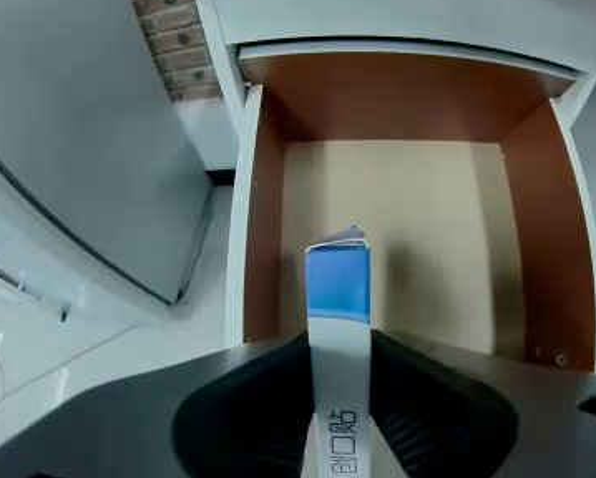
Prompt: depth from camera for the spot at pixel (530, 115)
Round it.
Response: 18 centimeters

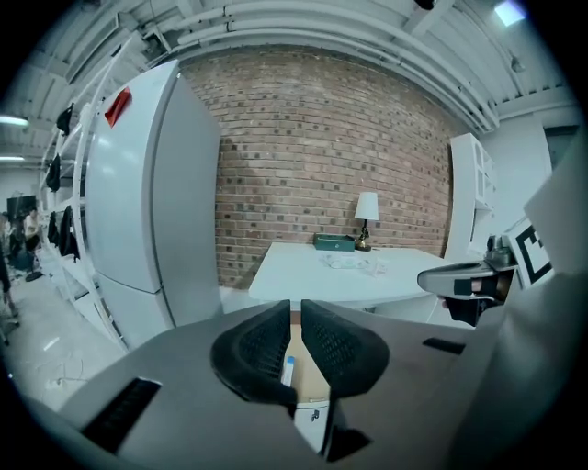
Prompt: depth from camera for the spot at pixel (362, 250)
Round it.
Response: 91 centimeters

